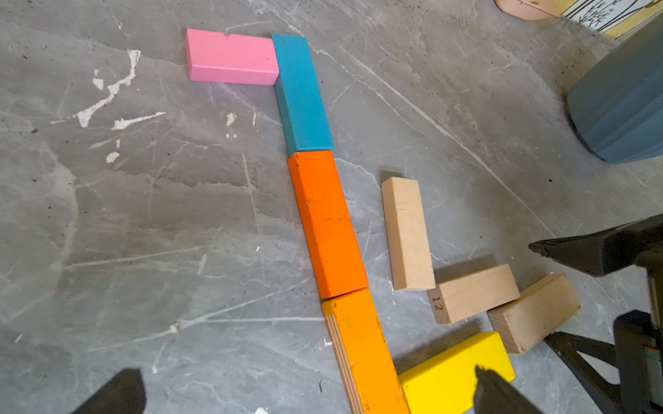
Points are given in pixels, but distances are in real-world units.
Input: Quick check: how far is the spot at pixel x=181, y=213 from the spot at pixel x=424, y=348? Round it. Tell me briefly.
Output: Around 0.18 m.
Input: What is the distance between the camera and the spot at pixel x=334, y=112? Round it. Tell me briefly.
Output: The depth is 0.27 m.
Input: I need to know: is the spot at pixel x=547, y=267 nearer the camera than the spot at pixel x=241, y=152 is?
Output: no
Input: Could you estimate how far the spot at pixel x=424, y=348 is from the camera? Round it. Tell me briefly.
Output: The spot at pixel x=424, y=348 sits about 0.24 m away.
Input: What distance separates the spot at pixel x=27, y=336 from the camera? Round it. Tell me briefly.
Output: Estimated at 0.14 m.
